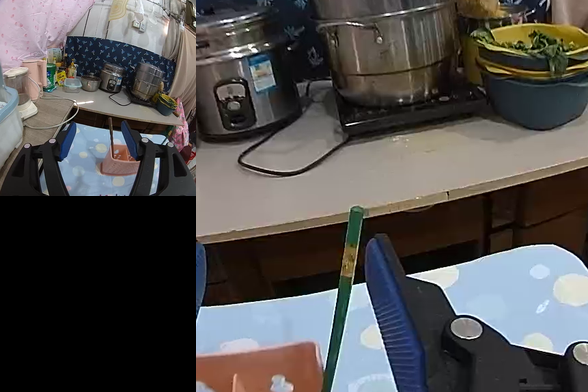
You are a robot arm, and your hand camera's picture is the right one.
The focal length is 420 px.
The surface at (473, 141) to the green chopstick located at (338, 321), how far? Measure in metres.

About 0.540 m.

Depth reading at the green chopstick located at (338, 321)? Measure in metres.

About 0.243 m.

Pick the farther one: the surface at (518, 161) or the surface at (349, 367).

The surface at (518, 161).

